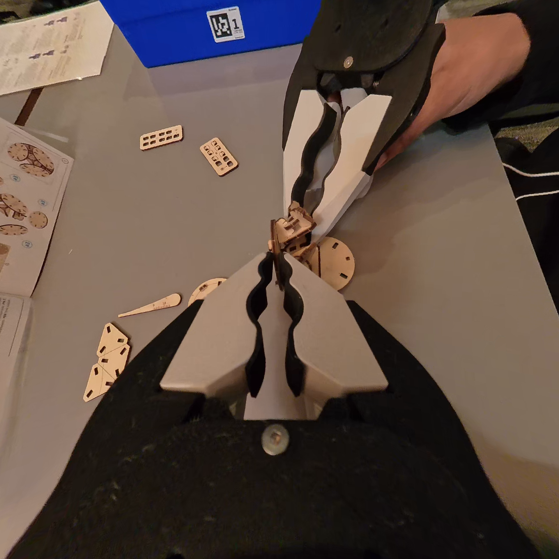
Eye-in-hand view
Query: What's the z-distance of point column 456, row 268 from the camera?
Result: ~7.6 inches
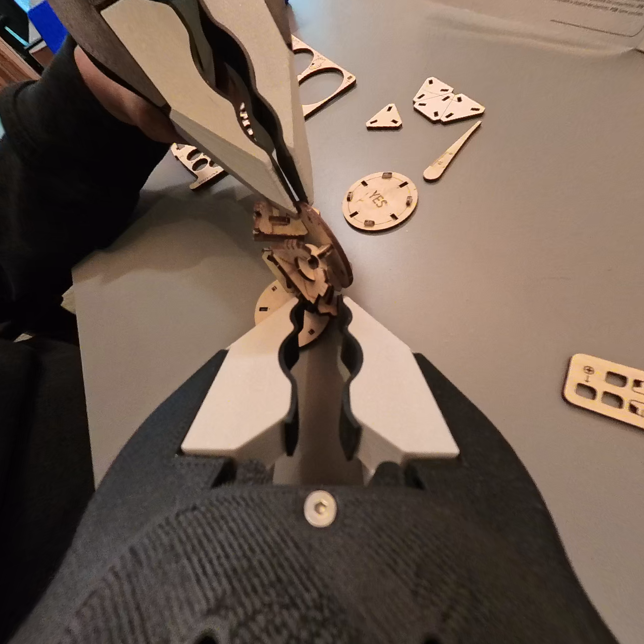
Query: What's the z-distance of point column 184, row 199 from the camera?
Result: ~10.2 inches
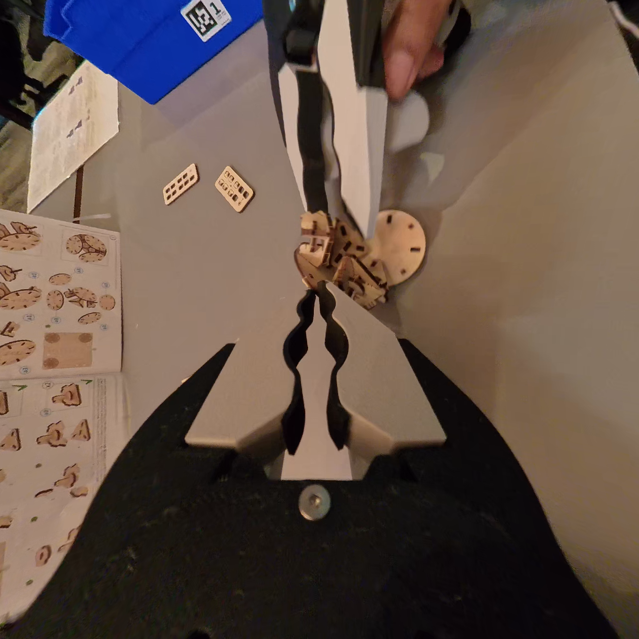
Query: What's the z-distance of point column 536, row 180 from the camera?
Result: ~6.2 inches
